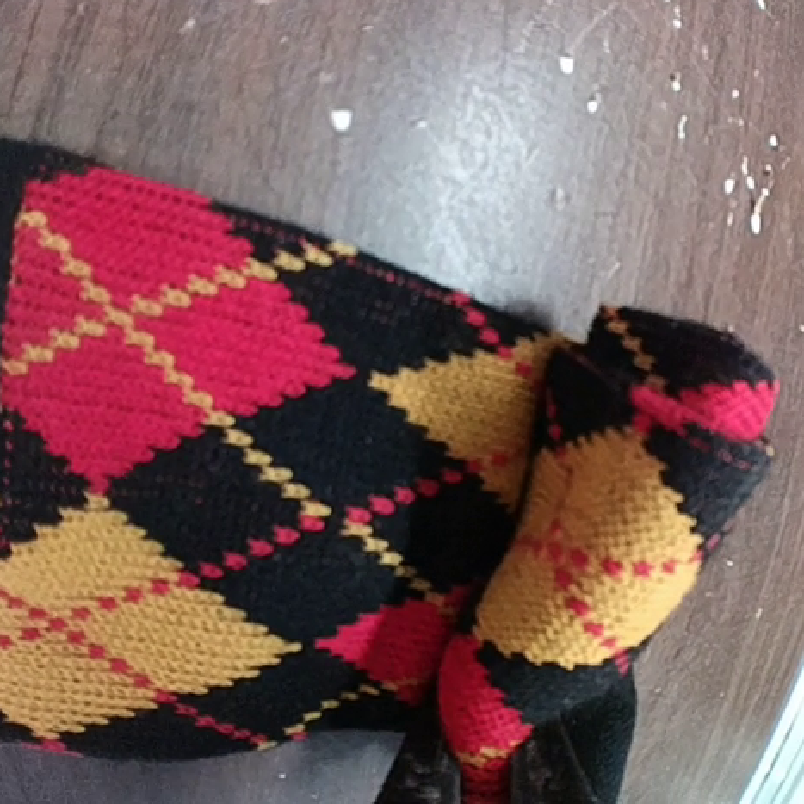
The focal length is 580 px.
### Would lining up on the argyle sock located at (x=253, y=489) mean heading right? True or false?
false

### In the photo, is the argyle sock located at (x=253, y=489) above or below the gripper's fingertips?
above

